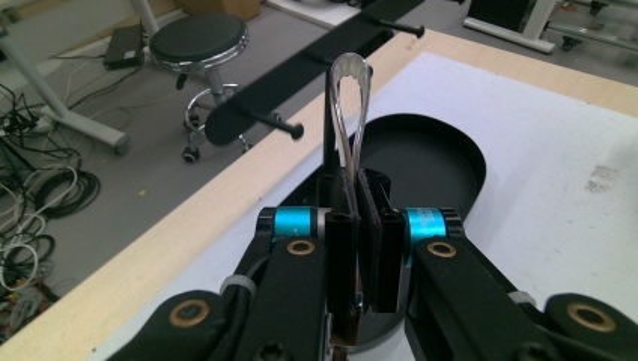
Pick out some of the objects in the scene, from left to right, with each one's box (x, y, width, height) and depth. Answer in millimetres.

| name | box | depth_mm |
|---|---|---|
| black cable bundle | [0, 235, 56, 48] | 1042 |
| black cable bundle | [33, 170, 66, 48] | 1242 |
| black power adapter box | [102, 26, 42, 45] | 1893 |
| black round stool | [149, 14, 99, 148] | 1034 |
| black oval tray | [281, 114, 205, 236] | 399 |

